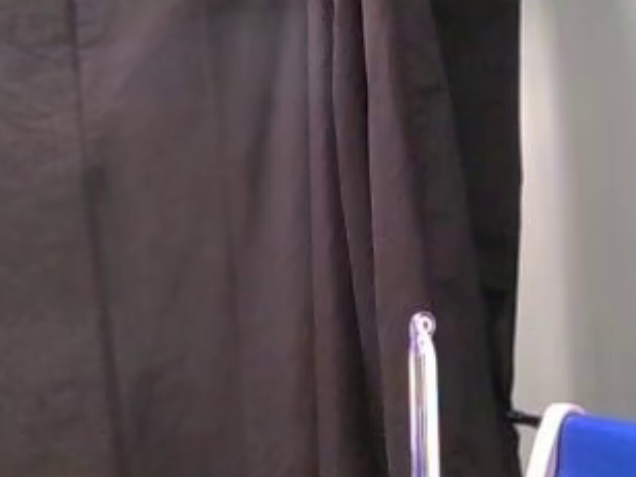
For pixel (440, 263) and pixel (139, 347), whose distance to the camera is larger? pixel (139, 347)
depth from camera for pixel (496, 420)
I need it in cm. 92.4
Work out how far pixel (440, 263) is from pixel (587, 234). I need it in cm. 35.9
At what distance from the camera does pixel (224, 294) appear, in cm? 119.9
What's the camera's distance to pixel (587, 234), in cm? 117.4
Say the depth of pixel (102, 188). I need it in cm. 121.2
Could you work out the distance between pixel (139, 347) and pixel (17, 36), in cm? 49.1
